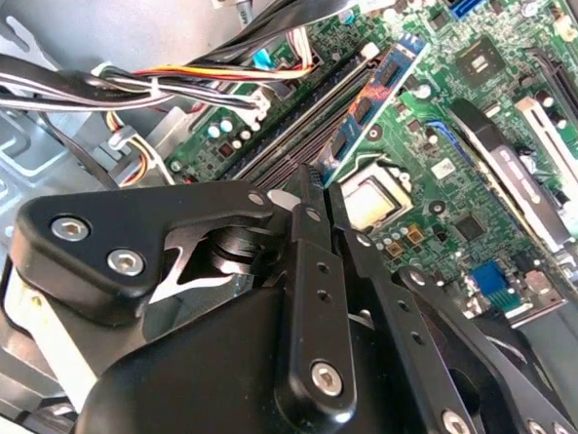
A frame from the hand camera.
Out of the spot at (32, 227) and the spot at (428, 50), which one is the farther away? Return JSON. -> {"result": "spot at (428, 50)"}
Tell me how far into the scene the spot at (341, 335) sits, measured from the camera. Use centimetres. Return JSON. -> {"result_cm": 7.7}
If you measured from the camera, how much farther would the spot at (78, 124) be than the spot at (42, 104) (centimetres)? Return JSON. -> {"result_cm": 4.1}
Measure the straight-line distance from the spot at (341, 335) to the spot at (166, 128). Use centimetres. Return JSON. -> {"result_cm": 23.1}
